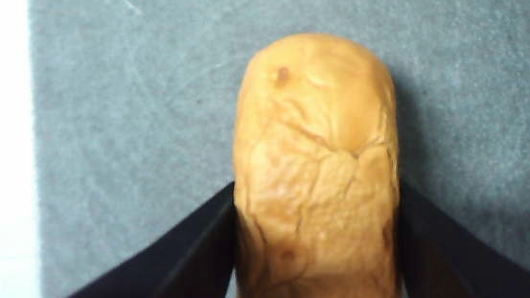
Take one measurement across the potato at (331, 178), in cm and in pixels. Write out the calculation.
Actual span ≈ 4.0 cm
Endpoints: (235, 178), (398, 178)
Span in pixels = 398 - 235 = 163 px
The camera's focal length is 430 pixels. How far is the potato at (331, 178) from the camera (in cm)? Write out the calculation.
Distance from the camera = focal length * actual span / span in pixels = 430 * 4.0 / 163 = 10.6 cm
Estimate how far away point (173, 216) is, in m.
0.155
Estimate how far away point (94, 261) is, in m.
0.155
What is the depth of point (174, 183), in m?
0.157
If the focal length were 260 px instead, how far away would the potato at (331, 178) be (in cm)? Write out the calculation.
Distance from the camera = focal length * actual span / span in pixels = 260 * 4.0 / 163 = 6.4 cm
